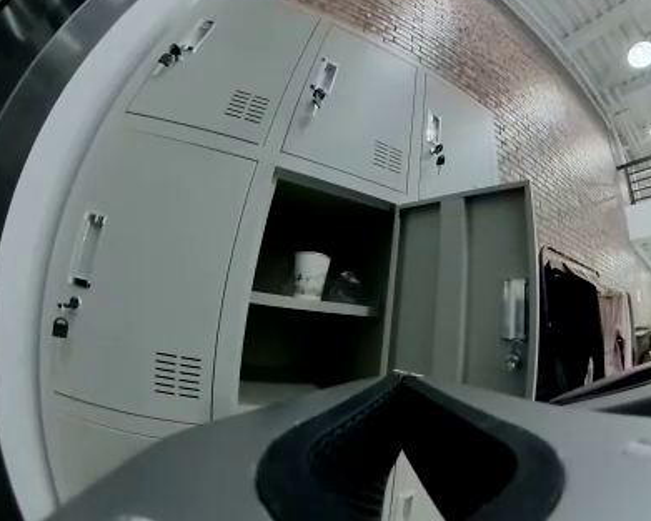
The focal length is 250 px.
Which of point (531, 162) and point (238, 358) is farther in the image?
point (531, 162)

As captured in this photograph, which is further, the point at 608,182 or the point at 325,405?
the point at 608,182

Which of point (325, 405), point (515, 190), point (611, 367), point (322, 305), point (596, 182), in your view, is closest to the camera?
point (325, 405)

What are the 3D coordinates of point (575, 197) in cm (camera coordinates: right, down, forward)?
(210.6, -55.1, 143.9)

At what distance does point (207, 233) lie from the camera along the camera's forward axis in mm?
380

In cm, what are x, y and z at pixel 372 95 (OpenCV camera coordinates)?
(8.9, -37.4, 49.8)

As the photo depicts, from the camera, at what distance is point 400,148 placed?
502 mm

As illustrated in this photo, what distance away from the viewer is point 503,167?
1.210 metres

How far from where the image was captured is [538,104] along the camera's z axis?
146.2cm

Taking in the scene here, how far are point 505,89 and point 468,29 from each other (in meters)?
0.616

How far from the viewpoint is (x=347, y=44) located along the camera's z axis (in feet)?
1.640

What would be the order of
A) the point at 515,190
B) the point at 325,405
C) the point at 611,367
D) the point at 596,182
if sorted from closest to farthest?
the point at 325,405, the point at 515,190, the point at 611,367, the point at 596,182

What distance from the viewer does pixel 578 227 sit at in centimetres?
140.0

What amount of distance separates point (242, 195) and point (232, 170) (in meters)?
0.046

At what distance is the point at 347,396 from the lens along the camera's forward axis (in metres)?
0.093

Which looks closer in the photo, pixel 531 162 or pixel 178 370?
pixel 178 370

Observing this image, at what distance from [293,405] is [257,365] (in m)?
0.670

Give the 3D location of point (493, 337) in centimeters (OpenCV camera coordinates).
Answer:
(23.8, 11.7, 30.3)

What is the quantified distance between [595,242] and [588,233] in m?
0.176

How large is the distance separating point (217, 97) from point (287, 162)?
0.591 feet

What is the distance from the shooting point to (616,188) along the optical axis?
72.92 inches

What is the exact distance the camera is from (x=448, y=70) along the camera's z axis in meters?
1.185

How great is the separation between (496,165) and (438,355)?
60.9 cm
